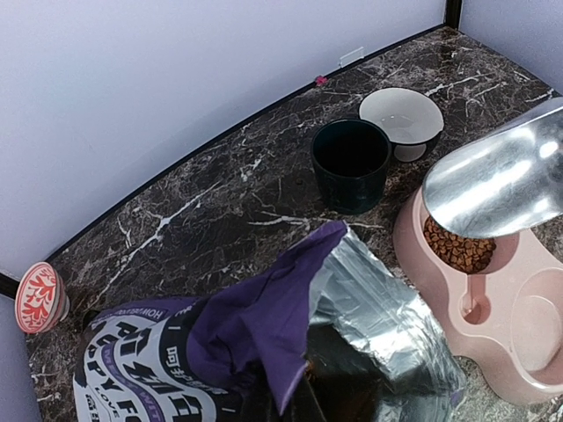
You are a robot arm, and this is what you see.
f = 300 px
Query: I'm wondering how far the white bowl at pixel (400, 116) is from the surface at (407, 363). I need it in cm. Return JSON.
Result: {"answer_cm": 34.2}
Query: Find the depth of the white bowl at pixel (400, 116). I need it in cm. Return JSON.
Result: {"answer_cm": 39.2}
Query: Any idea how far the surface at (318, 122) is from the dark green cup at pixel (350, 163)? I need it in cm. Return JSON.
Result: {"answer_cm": 11.7}
